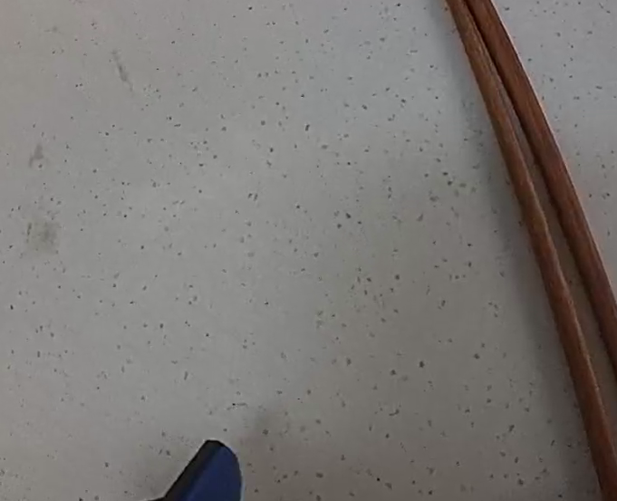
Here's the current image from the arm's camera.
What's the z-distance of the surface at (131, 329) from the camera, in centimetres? 15.5 centimetres
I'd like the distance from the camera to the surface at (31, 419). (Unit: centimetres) 15.5 centimetres
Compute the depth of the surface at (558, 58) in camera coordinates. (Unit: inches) 5.9 inches
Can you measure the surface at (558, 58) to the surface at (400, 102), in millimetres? 51 millimetres
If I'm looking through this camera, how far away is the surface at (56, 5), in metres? 0.211 metres
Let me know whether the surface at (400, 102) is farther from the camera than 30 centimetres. No
